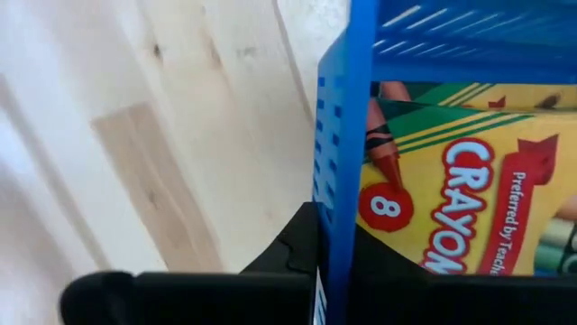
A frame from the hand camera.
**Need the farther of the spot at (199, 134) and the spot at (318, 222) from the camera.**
The spot at (199, 134)

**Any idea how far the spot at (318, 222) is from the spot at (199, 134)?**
12.8cm

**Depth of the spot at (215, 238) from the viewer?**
20.9cm

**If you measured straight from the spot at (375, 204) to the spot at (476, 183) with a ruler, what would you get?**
4.1cm

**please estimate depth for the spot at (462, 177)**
11.9cm

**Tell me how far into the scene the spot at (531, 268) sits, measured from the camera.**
12.5cm

